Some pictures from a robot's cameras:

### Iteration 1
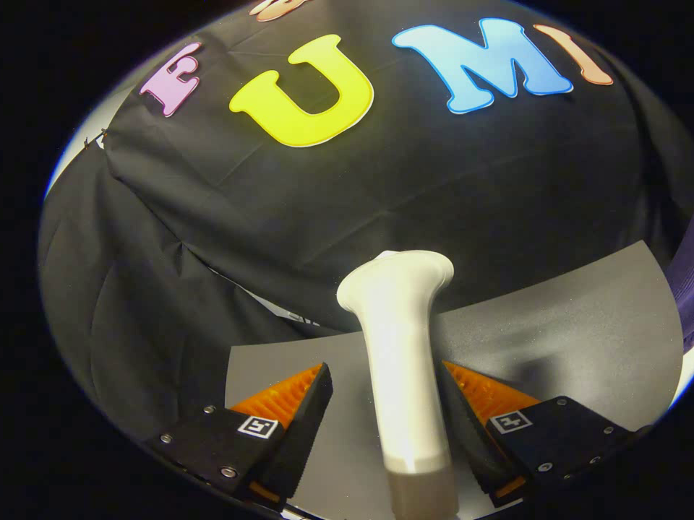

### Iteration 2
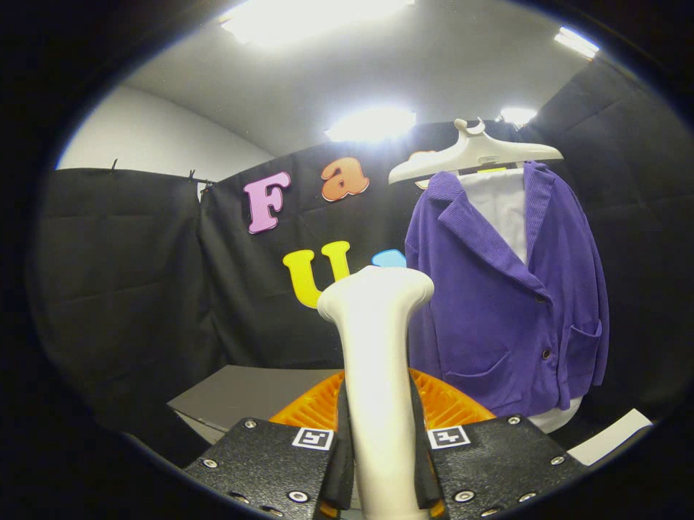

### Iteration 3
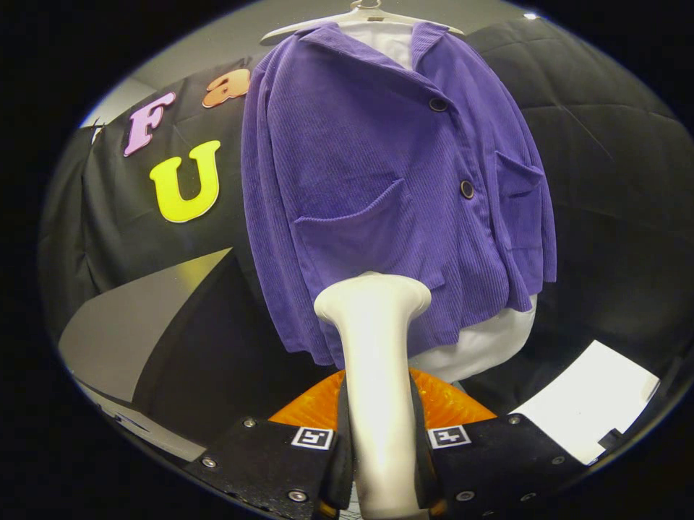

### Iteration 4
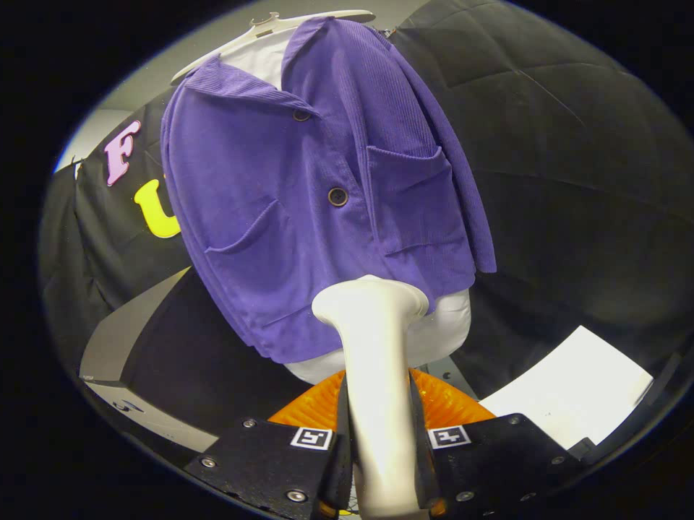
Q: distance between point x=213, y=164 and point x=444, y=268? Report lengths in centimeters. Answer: 33 cm
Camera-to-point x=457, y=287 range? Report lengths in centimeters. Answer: 30 cm
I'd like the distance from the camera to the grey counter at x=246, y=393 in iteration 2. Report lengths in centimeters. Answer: 43 cm
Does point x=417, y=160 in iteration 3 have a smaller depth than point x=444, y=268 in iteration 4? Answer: Yes
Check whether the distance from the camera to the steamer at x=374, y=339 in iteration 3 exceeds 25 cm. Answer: No
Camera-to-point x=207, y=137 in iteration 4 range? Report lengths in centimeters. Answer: 22 cm
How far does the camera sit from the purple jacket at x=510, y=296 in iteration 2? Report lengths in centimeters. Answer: 30 cm
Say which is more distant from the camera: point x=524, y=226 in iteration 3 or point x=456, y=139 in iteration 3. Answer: Point x=524, y=226 in iteration 3
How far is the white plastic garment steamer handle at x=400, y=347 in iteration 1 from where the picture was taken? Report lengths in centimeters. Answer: 14 cm
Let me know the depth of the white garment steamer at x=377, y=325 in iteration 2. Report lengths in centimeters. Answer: 13 cm
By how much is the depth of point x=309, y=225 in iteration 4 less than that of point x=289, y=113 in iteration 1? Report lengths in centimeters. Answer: 18 cm
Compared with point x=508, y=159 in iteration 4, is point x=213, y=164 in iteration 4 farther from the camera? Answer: No
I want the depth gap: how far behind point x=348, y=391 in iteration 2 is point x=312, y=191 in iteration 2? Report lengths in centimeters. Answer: 98 cm
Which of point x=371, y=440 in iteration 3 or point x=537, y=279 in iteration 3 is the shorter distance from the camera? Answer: Point x=371, y=440 in iteration 3
